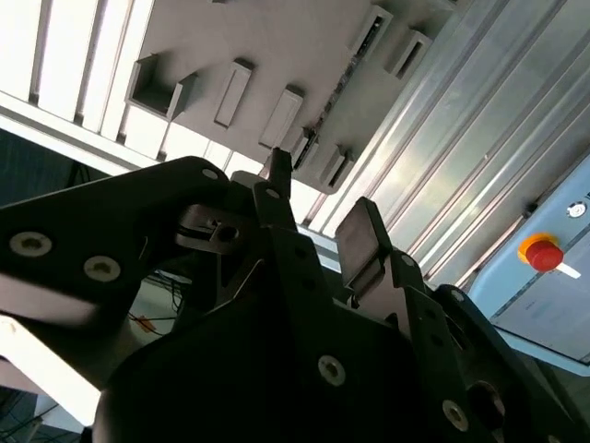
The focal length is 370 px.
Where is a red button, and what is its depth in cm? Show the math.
Position in the image: (544, 256)
Edge pixels: (533, 244), (555, 267)
Apparent size = √((555 − 533)² + (267 − 244)²) = 32 px
Physical size ≈ 2.8 cm
Depth = focal length × physical size ÷ apparent size = 370 × 2.8 ÷ 32 = 32.4 cm
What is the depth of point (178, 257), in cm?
10.4
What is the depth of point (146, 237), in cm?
8.9
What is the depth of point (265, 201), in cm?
11.4
